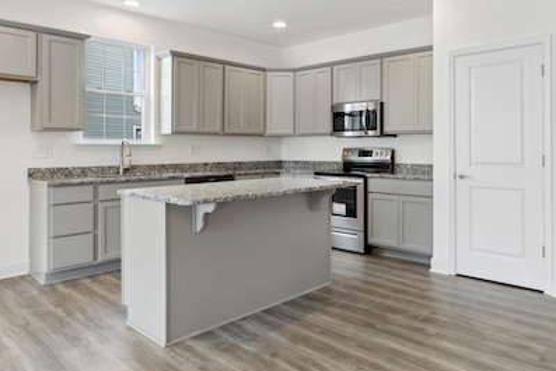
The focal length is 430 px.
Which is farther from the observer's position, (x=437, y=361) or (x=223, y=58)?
(x=223, y=58)

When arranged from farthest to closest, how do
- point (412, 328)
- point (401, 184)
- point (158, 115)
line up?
point (158, 115) → point (401, 184) → point (412, 328)

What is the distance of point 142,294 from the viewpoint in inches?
119

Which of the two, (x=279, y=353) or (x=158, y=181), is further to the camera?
(x=158, y=181)

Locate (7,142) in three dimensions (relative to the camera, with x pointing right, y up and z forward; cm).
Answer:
(-252, 44, 441)

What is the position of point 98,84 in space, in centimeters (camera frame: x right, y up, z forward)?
(-196, 114, 497)

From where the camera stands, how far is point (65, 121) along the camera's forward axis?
14.7 feet

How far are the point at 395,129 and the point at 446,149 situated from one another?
1.06 m

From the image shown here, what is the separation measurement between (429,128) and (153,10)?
3.40 m

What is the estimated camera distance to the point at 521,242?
3.47m

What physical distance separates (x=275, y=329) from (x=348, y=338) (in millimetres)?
499

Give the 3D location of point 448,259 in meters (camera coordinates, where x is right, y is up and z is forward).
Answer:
(1.63, -0.70, 3.96)

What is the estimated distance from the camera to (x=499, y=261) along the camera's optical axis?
11.9ft

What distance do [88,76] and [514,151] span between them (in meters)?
4.42

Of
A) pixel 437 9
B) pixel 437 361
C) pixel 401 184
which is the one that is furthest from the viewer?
pixel 401 184

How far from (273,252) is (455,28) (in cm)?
262

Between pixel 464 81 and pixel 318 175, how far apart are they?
238cm

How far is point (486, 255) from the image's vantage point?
3.71 meters

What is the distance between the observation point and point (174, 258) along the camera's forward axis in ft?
9.21

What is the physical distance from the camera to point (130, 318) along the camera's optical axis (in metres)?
3.16

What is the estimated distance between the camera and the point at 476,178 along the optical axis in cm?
370

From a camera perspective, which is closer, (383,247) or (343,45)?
(383,247)

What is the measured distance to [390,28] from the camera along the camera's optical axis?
5251 millimetres
